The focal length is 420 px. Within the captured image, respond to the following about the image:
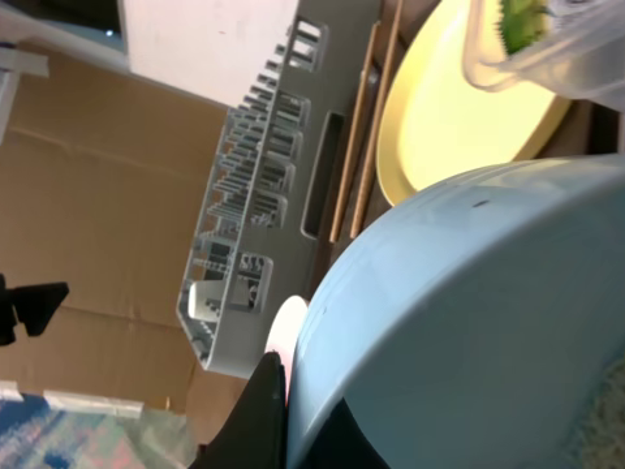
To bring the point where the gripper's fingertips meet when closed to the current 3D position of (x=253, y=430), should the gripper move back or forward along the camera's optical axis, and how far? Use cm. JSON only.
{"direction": "back", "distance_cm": 3.4}

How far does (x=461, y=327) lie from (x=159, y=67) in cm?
106.0

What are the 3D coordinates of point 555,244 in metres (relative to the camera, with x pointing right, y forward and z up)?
(0.058, 0.104, -0.002)

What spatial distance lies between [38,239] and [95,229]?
128 mm

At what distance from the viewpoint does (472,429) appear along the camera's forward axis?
0.124 m

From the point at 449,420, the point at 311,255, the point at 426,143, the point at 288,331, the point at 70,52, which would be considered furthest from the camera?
the point at 70,52

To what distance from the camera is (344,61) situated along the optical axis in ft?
1.636

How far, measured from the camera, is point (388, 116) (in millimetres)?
377

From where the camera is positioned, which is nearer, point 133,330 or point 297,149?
point 297,149

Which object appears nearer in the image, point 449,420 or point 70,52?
point 449,420

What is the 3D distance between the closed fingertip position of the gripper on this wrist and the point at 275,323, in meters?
0.349

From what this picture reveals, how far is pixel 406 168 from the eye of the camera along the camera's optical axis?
351mm

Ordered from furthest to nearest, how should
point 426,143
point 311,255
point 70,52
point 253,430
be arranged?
point 70,52
point 311,255
point 426,143
point 253,430

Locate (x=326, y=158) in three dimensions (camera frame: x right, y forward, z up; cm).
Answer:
(1.5, 48.8, 8.8)

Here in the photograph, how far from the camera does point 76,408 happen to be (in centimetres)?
98.2

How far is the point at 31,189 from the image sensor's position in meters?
0.954

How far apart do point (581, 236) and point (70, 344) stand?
1.121 metres

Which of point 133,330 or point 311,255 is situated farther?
point 133,330

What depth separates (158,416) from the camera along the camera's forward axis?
1057 millimetres

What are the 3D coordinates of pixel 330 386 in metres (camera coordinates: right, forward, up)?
(0.003, 0.065, -0.023)

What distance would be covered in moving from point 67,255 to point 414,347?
41.87 inches

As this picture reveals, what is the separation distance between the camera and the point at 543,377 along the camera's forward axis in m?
0.122

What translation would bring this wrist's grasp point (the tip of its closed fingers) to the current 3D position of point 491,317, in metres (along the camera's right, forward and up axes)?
(0.053, 0.020, 0.013)

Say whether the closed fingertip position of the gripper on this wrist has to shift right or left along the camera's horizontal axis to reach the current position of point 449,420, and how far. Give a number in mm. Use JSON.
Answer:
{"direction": "right", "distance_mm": 45}

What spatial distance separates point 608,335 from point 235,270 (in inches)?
14.53

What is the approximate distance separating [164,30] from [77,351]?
0.759 metres

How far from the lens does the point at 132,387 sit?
1.030 m
